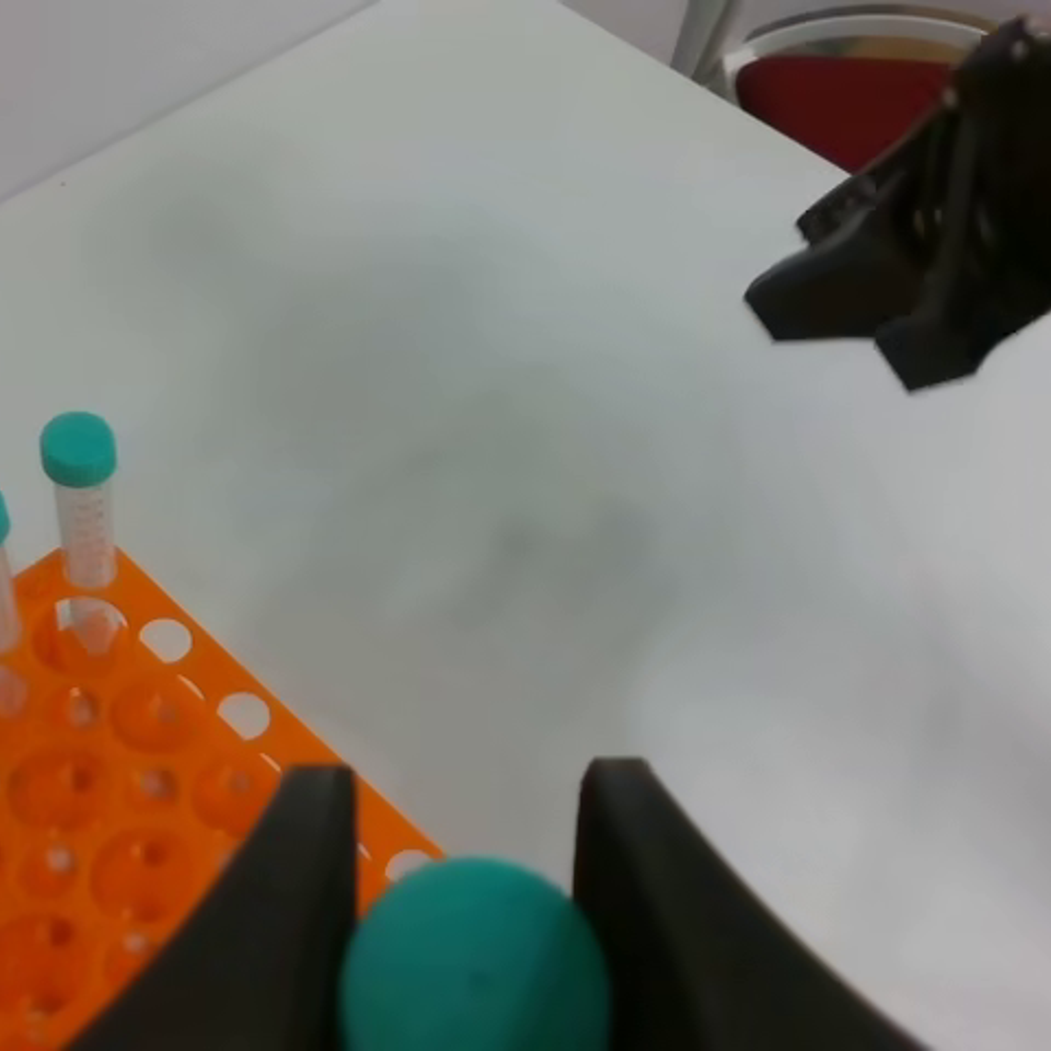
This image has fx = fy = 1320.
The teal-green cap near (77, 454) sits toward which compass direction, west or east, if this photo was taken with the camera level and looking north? west
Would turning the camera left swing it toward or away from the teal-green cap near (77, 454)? toward
